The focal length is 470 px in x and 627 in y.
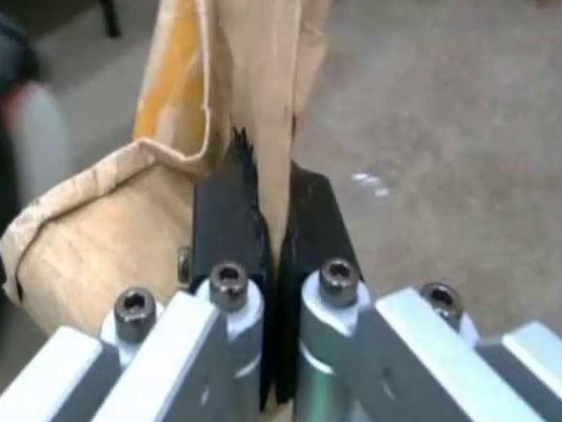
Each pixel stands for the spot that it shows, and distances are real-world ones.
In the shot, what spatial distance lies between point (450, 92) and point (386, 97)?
10.2cm

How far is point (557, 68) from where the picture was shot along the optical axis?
0.823m

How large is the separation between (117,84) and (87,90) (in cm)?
5.2

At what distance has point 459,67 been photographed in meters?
0.812

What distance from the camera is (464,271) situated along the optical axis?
0.602m

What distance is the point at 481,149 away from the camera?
2.343ft

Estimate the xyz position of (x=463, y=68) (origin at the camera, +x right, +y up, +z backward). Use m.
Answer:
(0.298, 0.180, -0.810)

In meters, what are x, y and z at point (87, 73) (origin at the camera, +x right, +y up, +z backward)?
(-0.337, 0.179, -0.757)

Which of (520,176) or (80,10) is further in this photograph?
(80,10)

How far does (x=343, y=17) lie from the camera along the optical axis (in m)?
0.873

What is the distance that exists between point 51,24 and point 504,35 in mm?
832

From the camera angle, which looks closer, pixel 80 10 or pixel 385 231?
pixel 385 231

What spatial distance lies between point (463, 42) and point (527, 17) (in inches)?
5.67

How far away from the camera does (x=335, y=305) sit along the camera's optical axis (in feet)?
0.315

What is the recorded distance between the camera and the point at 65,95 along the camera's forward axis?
72.4 cm

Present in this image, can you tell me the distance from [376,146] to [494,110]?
0.200m

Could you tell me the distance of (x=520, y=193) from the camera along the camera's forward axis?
0.674m

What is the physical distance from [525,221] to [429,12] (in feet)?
1.238

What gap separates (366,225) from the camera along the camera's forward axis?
24.80 inches

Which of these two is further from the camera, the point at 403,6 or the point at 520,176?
the point at 403,6

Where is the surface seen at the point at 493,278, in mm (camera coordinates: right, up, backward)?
(249, -59, -601)
